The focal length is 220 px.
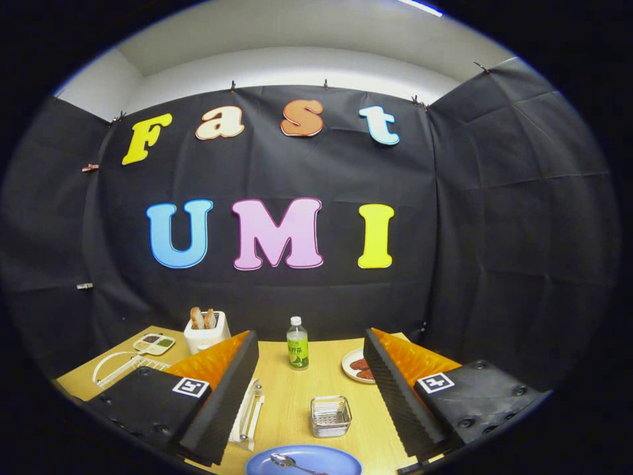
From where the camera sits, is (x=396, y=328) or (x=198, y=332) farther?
(x=396, y=328)

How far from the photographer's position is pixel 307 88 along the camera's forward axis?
825mm

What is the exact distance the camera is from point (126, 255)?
25.39 inches

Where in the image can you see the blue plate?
(339, 460)

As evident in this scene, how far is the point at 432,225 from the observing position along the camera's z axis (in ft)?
2.977

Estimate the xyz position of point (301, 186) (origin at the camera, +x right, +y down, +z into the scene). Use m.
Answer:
(-0.056, -0.223, 0.799)

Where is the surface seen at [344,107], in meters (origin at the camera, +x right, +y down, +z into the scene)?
(0.138, -0.723, 0.856)

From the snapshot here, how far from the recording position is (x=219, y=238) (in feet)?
2.392

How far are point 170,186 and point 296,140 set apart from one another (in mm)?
556

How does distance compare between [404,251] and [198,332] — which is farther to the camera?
[404,251]

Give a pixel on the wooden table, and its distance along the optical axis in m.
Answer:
[286, 403], 0.362 m

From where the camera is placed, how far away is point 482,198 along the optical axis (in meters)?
0.681

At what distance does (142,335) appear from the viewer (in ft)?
1.776

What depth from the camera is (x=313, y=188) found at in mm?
808

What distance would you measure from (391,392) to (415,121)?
1.280 metres

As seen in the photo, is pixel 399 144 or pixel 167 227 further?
pixel 399 144

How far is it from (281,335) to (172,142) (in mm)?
1055

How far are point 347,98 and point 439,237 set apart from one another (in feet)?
2.958

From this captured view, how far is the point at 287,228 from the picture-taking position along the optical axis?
77.8 cm
